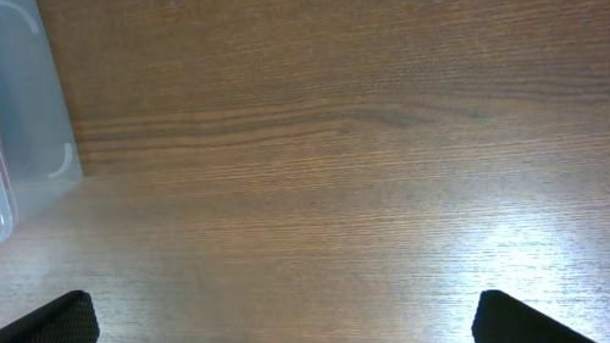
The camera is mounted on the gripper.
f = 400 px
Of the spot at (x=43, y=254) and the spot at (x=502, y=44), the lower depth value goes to the spot at (x=502, y=44).
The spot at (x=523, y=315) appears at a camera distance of 0.081 m.
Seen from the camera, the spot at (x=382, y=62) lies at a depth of 0.284 m.
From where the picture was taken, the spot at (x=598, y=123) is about 0.283 m away.
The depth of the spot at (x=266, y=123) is 0.305 m.
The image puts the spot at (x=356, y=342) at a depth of 0.355 m.
